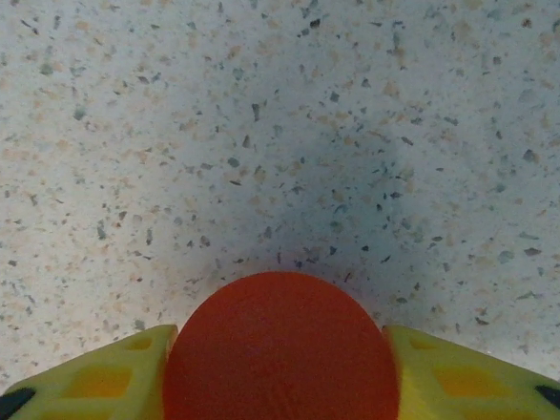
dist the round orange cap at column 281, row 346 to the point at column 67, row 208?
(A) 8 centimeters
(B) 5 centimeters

A

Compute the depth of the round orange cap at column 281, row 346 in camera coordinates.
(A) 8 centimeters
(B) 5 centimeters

A

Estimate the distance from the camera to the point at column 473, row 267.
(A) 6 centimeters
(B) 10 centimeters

B

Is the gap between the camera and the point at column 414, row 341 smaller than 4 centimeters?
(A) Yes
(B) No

B

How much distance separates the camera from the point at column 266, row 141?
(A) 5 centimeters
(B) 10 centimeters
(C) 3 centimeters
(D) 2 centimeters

B

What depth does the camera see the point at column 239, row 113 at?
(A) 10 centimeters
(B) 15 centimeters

A

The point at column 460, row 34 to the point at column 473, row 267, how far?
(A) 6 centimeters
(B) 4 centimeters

A

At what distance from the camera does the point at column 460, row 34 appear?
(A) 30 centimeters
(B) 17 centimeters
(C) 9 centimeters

C

